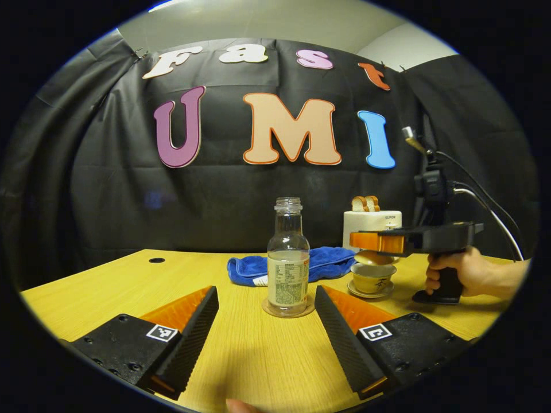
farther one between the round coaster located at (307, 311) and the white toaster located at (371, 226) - the white toaster
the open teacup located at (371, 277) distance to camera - 26.2 cm
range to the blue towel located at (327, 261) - 46.6 cm
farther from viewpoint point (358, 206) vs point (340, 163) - point (340, 163)
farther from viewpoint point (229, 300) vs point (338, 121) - point (338, 121)
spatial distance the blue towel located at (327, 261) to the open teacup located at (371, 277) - 20.8 cm
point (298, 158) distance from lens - 63.7 cm
